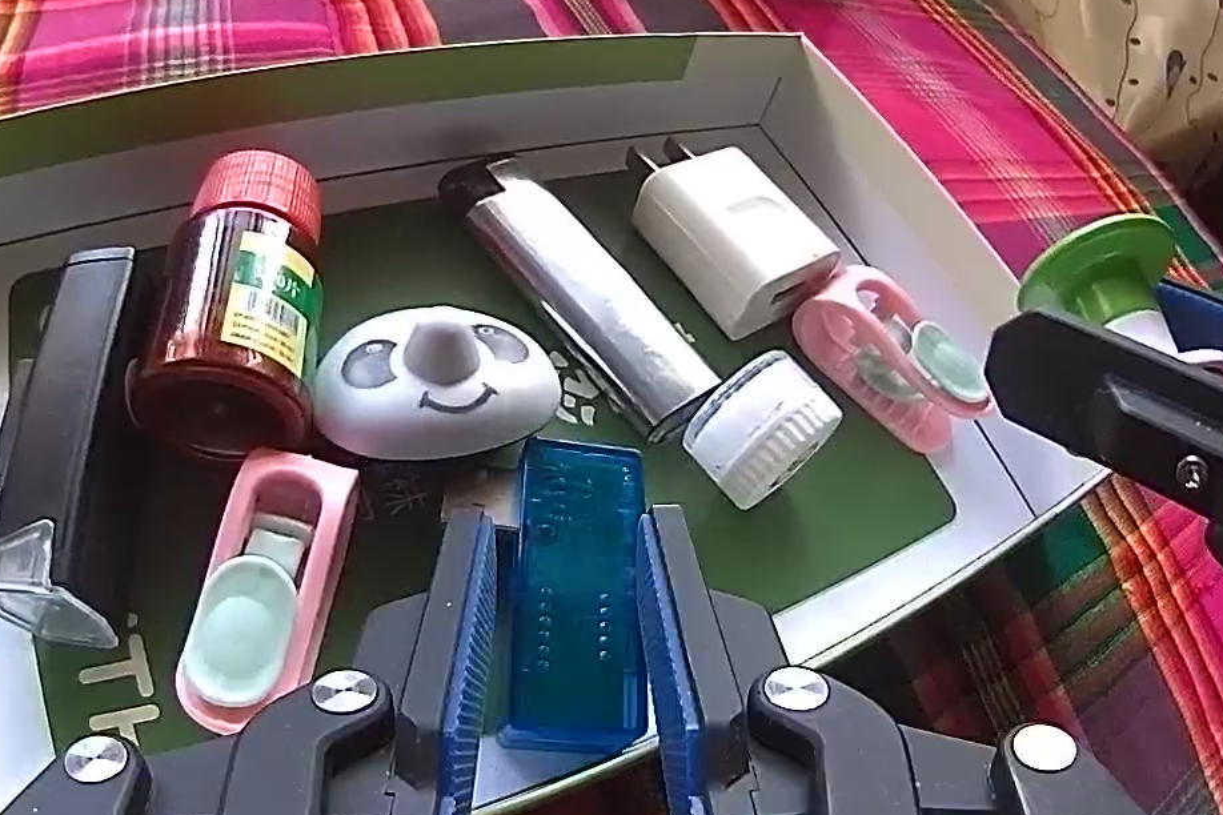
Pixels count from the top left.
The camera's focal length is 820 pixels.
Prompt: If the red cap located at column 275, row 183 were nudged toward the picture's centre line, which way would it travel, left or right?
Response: right

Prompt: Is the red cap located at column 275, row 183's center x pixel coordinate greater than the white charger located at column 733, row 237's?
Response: no

